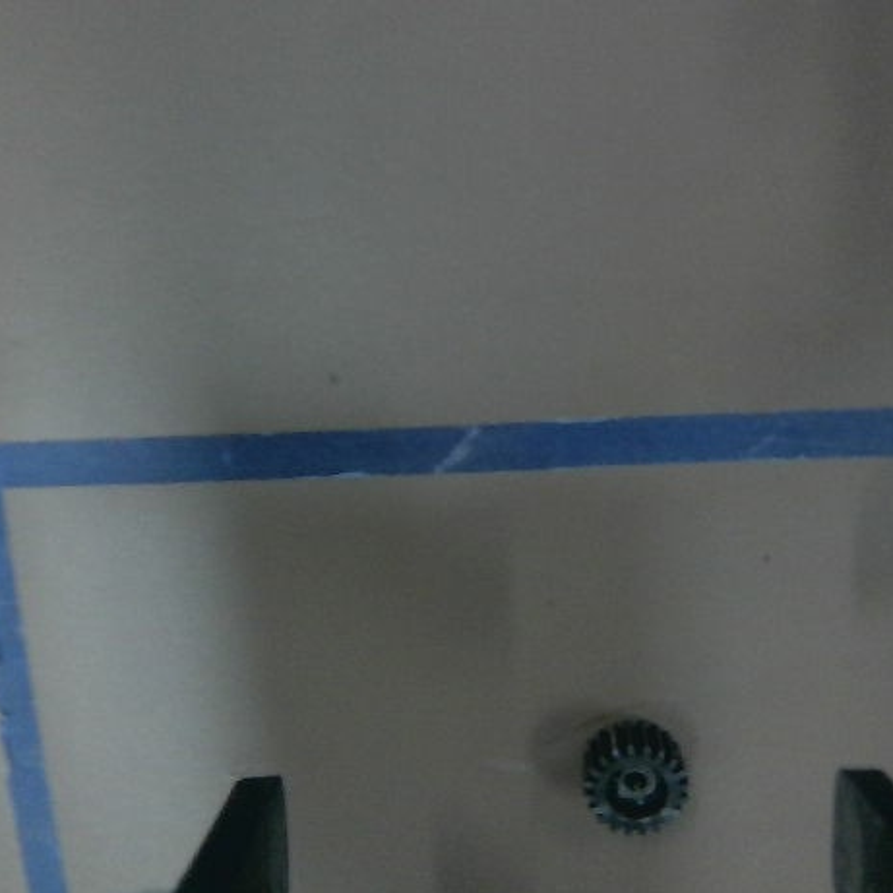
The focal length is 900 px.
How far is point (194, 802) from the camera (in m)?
0.206
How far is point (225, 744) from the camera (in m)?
0.202
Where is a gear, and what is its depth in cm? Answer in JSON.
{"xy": [636, 779], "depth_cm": 19.3}
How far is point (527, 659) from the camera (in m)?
0.193
